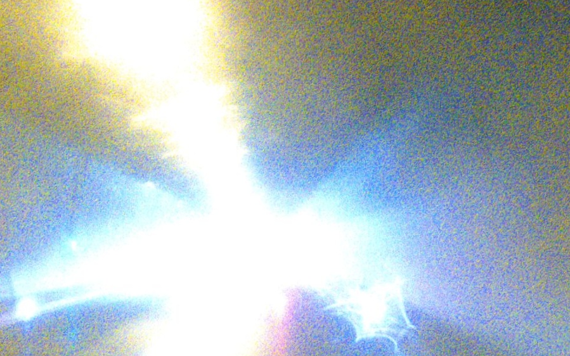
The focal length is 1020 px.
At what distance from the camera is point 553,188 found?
1342 centimetres

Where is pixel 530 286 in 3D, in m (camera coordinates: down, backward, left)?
(1.41, -13.88, -3.34)

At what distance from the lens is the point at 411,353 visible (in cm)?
1471

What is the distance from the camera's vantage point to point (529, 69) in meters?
13.6

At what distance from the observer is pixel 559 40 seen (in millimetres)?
11982

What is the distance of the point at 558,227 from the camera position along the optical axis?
12968 mm

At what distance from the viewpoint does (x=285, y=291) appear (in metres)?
37.0

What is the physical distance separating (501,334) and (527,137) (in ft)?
9.18

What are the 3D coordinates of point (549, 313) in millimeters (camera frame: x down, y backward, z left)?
(1638, -12921, -3362)

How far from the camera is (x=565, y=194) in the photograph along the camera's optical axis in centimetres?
1283

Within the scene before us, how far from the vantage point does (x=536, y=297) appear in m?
13.8

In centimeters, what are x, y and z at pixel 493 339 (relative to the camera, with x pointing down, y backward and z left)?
(225, -1477, -304)

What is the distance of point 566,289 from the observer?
1285 centimetres
